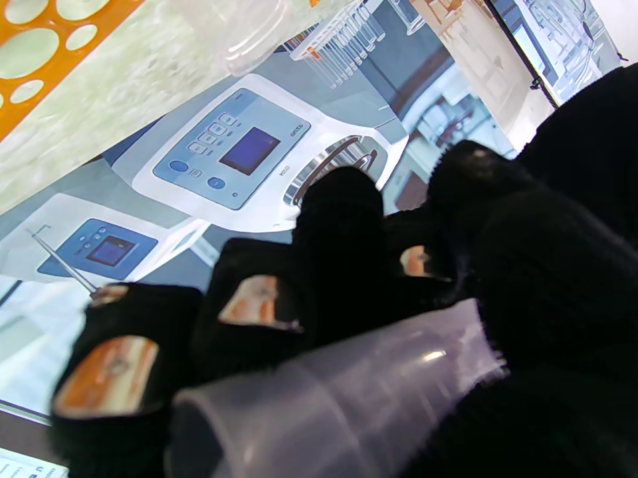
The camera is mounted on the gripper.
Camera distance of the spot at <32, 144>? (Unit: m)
0.314 metres

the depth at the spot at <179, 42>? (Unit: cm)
36.0 centimetres

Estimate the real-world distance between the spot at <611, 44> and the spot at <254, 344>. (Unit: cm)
324.6 centimetres

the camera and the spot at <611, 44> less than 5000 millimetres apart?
yes

